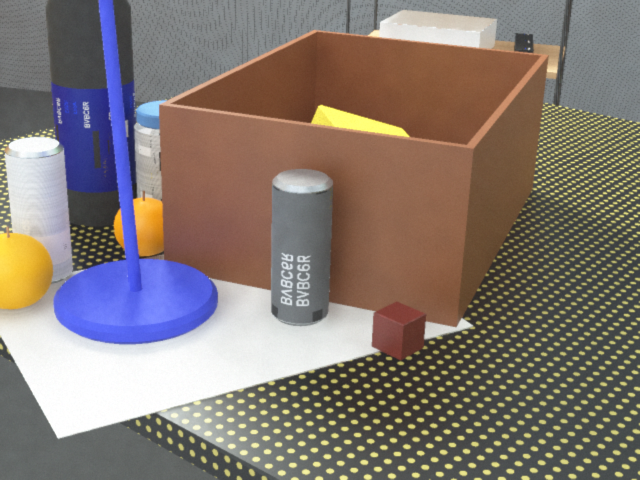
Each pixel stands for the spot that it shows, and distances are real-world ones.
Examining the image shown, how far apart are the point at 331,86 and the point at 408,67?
10.8 centimetres

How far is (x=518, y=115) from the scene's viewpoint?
3.381ft

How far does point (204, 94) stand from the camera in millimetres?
993

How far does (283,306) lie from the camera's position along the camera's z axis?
882 mm

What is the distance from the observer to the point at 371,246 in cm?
89.8

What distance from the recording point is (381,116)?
1.271 meters

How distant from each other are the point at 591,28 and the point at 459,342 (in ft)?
10.522

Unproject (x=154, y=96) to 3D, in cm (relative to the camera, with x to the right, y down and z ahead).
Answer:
(-74.1, -64.3, 442.4)

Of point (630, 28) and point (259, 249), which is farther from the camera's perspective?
point (630, 28)

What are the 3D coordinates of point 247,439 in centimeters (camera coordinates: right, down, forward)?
(-5.3, 14.7, 72.8)

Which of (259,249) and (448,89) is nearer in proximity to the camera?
(259,249)

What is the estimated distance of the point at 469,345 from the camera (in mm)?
869

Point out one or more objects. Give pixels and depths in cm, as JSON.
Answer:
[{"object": "can", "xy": [41, 198], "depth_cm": 91.4}]

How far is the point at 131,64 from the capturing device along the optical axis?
105.9 centimetres

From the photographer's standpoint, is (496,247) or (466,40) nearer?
(496,247)

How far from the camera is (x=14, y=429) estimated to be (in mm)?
2081

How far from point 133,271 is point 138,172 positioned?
8.25 inches

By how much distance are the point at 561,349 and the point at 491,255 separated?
0.174 m
